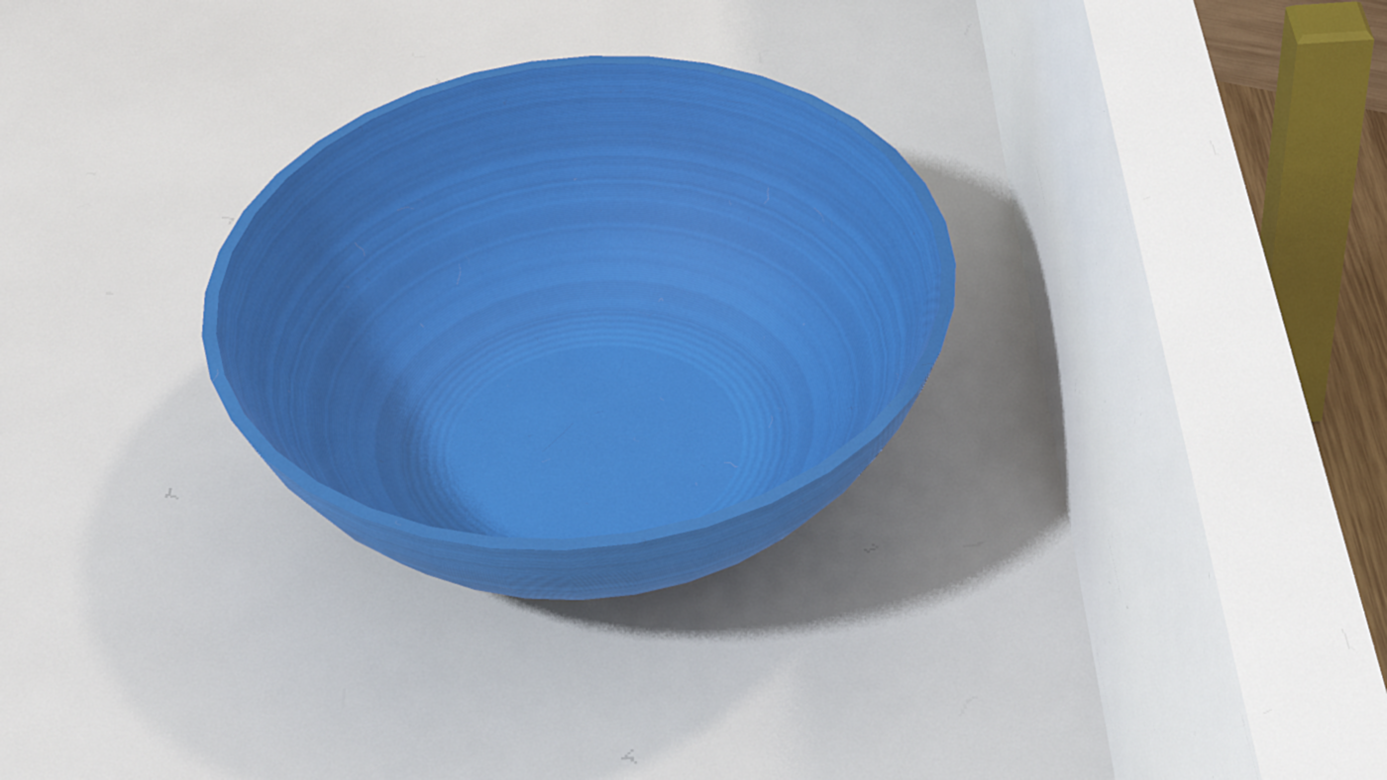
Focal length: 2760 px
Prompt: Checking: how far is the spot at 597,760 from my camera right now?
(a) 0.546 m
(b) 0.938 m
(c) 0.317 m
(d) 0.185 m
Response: (a)

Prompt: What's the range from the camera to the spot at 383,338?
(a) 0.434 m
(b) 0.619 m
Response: (b)

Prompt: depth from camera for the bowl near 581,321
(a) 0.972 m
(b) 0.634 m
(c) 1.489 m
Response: (b)

